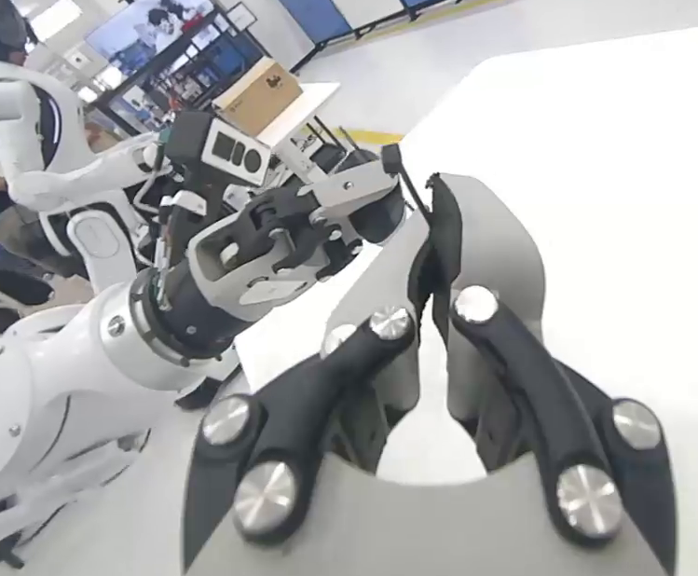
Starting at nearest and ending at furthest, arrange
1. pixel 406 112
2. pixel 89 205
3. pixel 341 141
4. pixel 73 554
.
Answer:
pixel 89 205
pixel 73 554
pixel 406 112
pixel 341 141

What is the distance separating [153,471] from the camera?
2.025m

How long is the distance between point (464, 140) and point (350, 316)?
0.489 meters

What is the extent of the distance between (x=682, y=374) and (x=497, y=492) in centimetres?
22.5

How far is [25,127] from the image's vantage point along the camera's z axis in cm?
133.6

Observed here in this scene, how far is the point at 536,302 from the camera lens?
92 millimetres

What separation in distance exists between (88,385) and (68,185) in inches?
53.67

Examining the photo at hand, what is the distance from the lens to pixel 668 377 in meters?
0.216

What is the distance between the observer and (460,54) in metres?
2.264

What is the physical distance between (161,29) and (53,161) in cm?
379.7

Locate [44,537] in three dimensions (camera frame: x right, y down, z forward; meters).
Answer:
(-1.238, 1.013, 2.346)

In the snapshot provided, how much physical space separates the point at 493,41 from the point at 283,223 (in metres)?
2.458

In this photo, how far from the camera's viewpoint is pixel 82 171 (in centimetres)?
141.3

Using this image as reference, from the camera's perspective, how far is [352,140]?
8.760 feet

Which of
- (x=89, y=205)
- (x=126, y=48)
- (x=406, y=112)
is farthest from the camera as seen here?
(x=126, y=48)

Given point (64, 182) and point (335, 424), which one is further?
point (64, 182)

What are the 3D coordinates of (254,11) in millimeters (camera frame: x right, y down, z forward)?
(-1033, -3143, 4560)

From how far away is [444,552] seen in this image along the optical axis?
0.193ft

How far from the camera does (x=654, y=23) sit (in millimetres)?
1250

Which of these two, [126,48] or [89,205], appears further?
[126,48]

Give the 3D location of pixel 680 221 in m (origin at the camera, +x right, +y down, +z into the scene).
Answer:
(0.236, -0.045, 0.250)

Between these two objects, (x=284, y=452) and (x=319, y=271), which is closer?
(x=284, y=452)

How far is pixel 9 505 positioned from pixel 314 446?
0.313 metres
